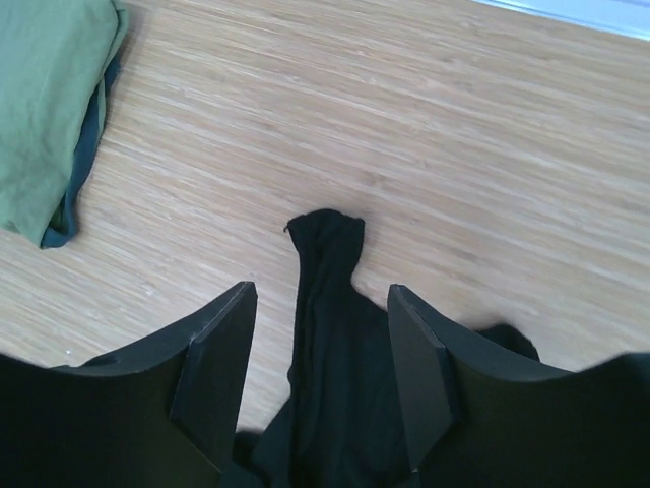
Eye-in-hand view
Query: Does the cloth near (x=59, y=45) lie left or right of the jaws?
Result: Left
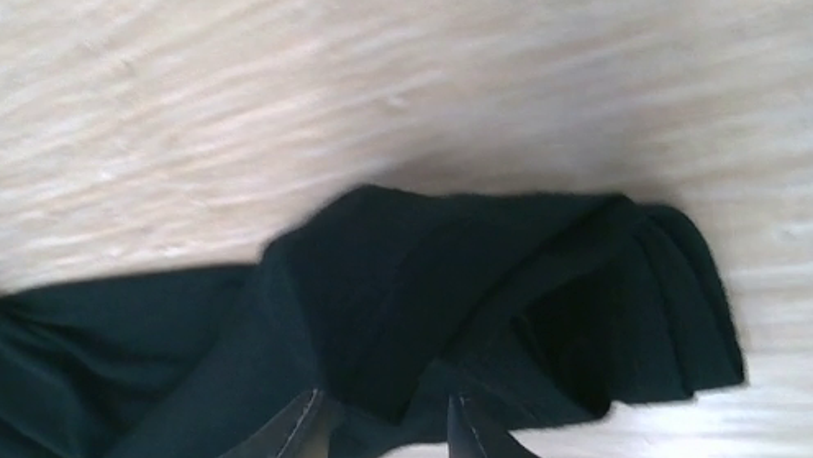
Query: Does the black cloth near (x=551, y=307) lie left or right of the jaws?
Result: Right
